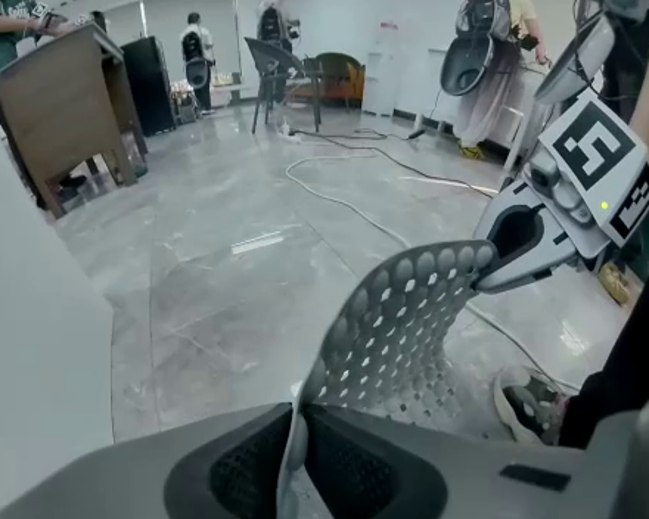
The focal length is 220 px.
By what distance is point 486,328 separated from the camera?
37.4 cm

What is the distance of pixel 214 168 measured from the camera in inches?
34.83

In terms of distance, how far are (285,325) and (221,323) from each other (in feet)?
0.36

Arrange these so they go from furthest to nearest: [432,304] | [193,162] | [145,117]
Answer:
[145,117]
[193,162]
[432,304]

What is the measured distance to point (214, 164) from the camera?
3.047ft

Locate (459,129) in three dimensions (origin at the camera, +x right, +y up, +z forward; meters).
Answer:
(0.970, 0.952, 1.433)

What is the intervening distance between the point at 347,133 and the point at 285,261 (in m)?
1.33

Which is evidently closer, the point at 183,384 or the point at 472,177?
the point at 183,384

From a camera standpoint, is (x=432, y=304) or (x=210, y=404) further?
(x=210, y=404)

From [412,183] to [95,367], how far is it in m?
1.04

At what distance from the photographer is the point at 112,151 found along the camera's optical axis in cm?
68.2

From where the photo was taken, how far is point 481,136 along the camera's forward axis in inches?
52.01

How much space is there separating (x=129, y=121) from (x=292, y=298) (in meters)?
1.72

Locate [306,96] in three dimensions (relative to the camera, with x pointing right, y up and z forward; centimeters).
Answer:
(-20.0, 228.2, 284.1)

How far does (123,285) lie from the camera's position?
0.38 m

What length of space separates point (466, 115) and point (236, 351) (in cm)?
190.2

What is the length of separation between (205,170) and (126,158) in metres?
0.38

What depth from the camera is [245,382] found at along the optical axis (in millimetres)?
269

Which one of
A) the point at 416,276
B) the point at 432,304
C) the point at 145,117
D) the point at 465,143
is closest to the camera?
the point at 416,276

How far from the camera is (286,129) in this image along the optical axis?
47.63 inches

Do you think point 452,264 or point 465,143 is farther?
point 465,143

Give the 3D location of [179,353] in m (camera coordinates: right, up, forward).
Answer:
(-0.229, -0.144, 0.288)

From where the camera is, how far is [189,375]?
0.26 m
